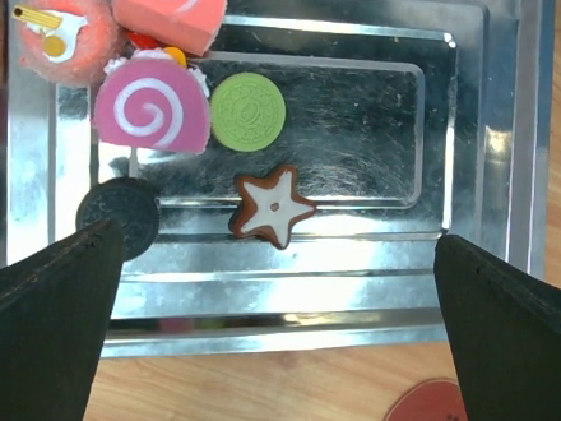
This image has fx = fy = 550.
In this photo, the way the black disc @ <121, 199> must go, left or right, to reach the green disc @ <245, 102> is right.
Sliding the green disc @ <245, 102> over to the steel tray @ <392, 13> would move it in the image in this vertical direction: up.
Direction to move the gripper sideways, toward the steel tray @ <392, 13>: right.
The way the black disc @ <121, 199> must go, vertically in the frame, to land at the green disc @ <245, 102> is up.
